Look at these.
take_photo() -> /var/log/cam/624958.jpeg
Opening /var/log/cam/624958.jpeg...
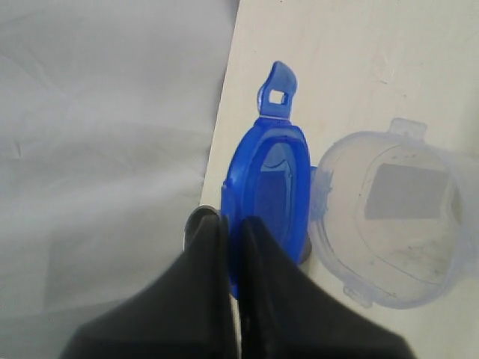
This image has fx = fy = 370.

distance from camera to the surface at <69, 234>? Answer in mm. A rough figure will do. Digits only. 501
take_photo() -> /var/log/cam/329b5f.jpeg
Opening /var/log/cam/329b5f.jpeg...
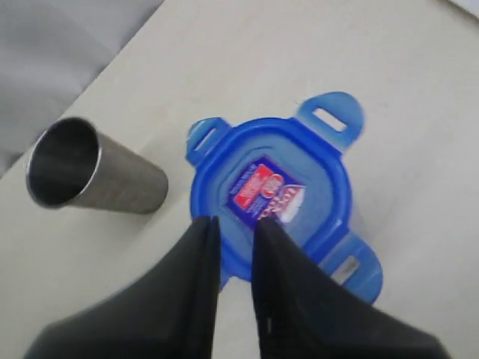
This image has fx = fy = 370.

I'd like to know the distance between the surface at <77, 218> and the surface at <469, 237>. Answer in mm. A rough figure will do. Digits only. 434
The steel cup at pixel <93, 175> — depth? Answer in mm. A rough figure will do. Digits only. 307
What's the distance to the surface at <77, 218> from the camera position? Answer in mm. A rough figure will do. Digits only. 482
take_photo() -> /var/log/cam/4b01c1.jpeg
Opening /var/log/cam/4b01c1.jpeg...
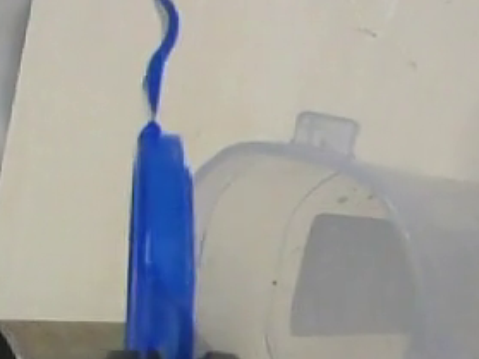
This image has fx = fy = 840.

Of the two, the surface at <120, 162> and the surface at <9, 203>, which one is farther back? surface at <9, 203>
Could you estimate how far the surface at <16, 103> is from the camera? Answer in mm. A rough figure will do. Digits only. 559
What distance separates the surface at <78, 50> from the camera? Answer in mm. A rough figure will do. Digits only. 515
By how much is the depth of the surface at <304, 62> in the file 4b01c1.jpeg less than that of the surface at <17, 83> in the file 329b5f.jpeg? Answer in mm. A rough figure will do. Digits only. 88
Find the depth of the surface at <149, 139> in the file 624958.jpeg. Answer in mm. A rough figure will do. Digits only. 525
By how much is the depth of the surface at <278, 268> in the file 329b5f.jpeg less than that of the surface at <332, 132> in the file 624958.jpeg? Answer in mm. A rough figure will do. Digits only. 309
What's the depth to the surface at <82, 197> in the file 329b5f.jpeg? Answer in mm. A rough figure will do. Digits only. 311
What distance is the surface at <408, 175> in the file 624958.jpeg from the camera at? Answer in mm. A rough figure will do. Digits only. 328
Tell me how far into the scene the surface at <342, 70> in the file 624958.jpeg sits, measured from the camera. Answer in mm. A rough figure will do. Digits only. 386
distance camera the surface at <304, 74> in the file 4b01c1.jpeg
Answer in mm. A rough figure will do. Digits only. 395
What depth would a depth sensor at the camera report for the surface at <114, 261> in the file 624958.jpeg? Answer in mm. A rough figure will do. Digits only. 550
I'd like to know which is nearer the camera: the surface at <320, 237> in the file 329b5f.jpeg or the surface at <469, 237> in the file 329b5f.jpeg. surface at <320, 237> in the file 329b5f.jpeg
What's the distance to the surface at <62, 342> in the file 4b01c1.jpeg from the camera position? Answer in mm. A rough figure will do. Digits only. 357
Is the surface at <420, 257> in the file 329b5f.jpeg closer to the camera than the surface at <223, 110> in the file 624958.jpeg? yes
